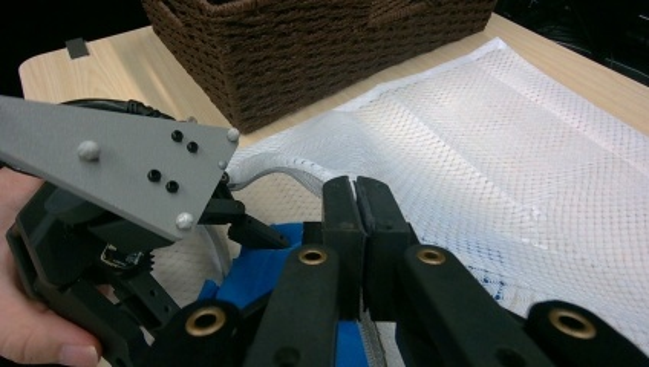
Relative to the camera, the surface at 262,213 sits at a depth of 10.6 inches.
Relative to the camera, the surface at 262,182 sits at a depth of 11.4 inches.
Relative to the camera, the surface at 505,285 sits at a depth of 8.7 inches.
Relative to the camera, the surface at 242,274 sits at a depth of 8.1 inches.
Relative to the camera, the surface at 485,107 sits at a depth of 13.7 inches.
